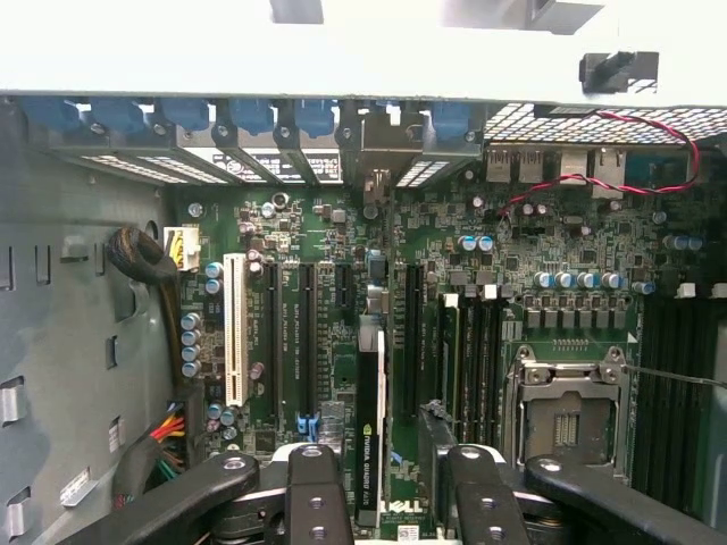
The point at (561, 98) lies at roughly 0.108 metres from the camera.
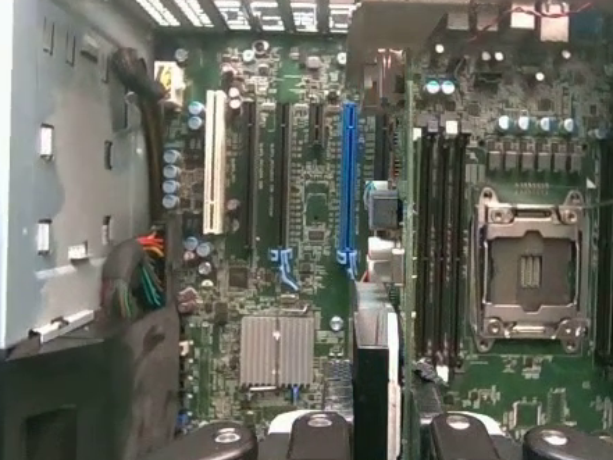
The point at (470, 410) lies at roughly 0.341 metres from the camera.
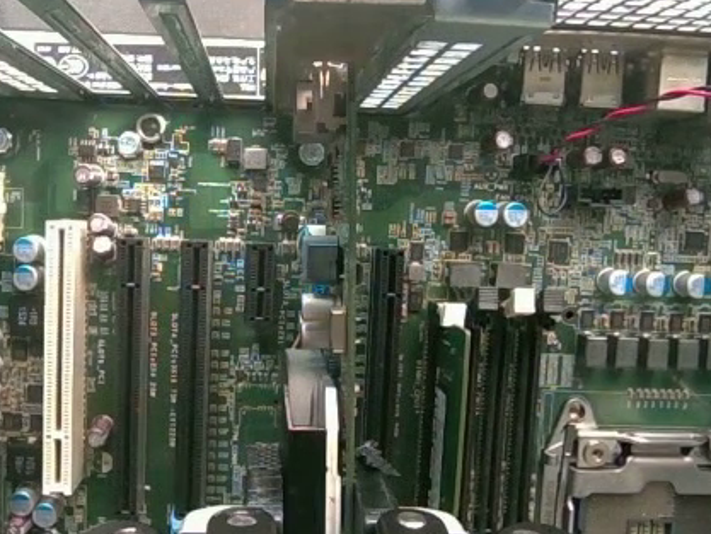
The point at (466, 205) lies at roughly 0.225 metres from the camera.
